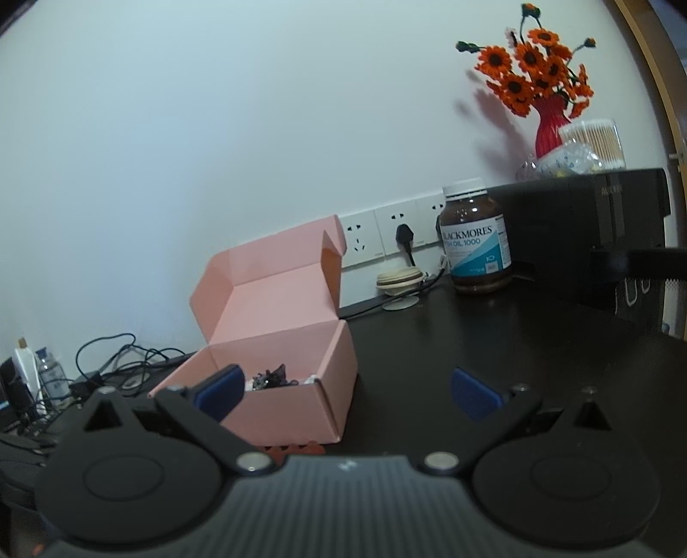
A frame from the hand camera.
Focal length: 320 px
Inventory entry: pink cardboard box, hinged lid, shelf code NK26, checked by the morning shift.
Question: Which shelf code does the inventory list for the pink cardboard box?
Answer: The shelf code listed for the pink cardboard box is NK26.

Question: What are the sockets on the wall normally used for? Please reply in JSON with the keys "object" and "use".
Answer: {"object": "wall sockets", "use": "supplying electricity to devices that are plugged in"}

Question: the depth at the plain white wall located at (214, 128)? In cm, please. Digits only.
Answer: 50.7

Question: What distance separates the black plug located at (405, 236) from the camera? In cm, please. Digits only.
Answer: 57.2

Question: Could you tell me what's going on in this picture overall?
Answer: A robot gripper points across a dark tabletop toward a pale wall with power sockets. An open pink box sits on the table, with a brown Blackmores bottle farther back and a tangle of black cables on the left. On the right, a red vase of orange flowers stands on top of a black box-like object.

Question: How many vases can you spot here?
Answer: There is one vase.

